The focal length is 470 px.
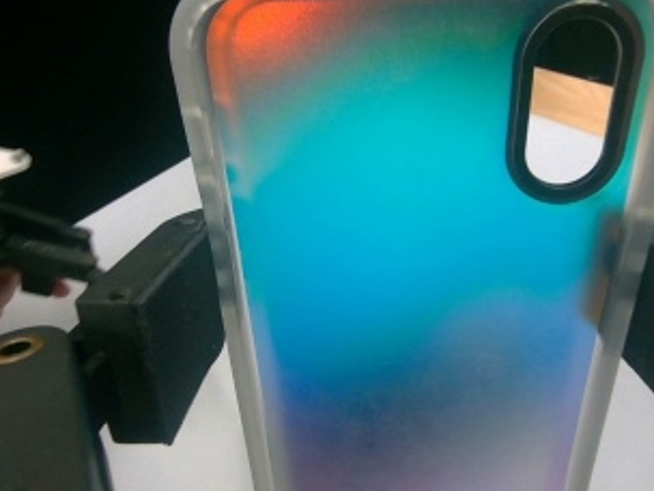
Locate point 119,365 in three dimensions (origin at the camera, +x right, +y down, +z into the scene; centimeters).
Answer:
(-2.8, 1.6, 6.8)

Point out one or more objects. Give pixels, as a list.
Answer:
- case [405, 253]

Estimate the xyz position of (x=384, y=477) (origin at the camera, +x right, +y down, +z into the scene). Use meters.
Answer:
(0.012, 0.048, 0.097)

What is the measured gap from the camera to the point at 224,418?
12.11 inches

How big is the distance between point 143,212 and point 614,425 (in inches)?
17.94

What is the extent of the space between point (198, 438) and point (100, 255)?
24.5 cm

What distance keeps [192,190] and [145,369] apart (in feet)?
1.507

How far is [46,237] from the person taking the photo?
312 mm

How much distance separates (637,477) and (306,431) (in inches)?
8.06

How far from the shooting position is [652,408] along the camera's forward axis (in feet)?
0.743

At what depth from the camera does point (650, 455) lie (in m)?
0.213

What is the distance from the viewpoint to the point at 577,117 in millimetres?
434

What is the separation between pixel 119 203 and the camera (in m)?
0.534

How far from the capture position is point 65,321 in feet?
1.384

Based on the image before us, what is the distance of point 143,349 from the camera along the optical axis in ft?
0.219
